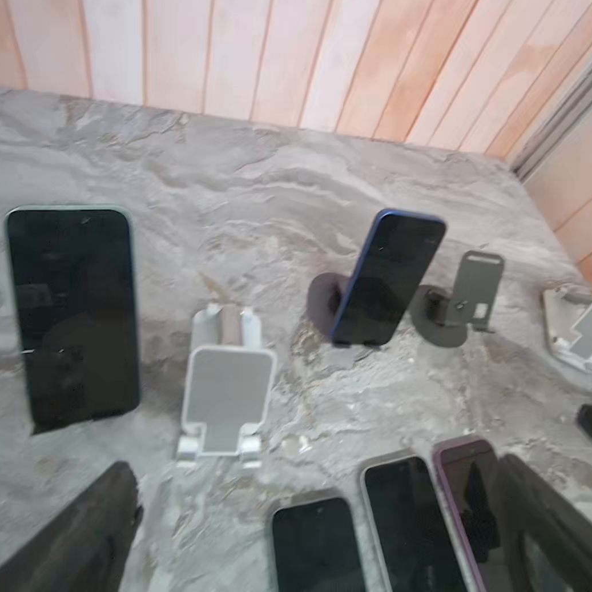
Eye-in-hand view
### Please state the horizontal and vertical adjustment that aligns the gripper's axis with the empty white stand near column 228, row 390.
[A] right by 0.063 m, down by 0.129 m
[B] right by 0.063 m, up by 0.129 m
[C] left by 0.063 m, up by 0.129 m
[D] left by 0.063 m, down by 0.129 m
[D] left by 0.063 m, down by 0.129 m

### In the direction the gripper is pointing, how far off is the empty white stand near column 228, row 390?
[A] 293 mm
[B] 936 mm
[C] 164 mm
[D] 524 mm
[C] 164 mm

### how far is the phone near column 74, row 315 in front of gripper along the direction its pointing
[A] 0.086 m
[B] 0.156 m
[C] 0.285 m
[B] 0.156 m

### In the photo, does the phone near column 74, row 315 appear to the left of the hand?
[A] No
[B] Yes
[B] Yes

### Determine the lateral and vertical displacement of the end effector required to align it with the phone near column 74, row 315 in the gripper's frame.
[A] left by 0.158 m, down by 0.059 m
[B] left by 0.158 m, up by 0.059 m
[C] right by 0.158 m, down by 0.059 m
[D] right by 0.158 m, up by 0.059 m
[A] left by 0.158 m, down by 0.059 m

